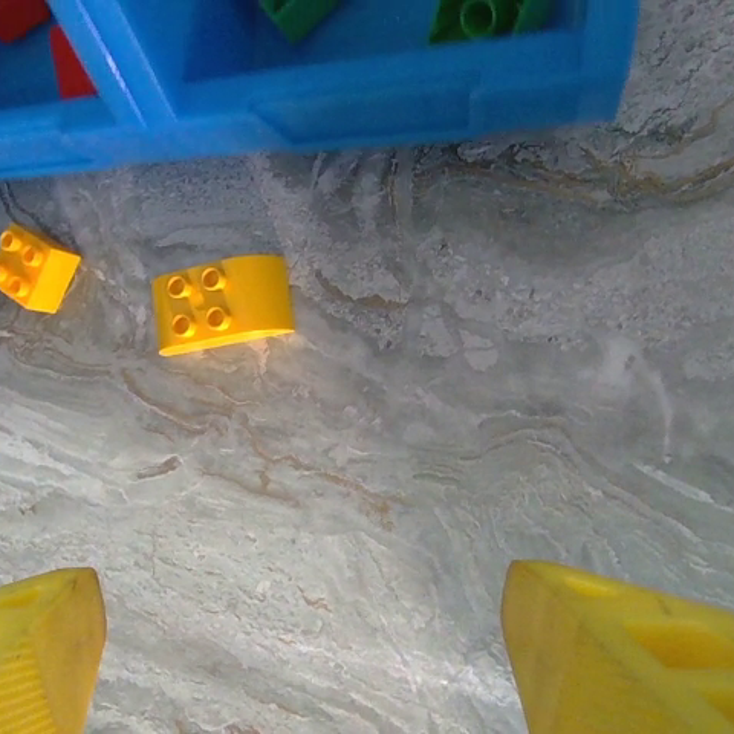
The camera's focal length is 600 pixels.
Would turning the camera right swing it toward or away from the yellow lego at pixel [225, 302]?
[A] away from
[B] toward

A

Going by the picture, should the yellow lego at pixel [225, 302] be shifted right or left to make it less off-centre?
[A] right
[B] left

A

